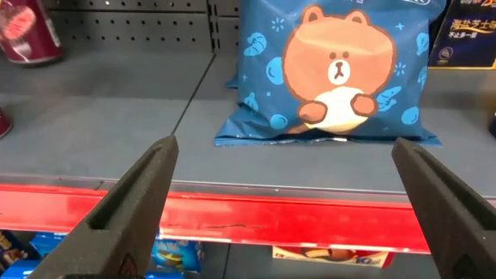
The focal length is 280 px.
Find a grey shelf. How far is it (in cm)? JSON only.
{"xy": [105, 129], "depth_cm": 29.0}
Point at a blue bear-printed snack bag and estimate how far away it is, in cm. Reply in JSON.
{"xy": [332, 73], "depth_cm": 24.2}
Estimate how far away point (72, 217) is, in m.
0.237
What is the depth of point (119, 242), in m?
0.071
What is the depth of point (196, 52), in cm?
45.5
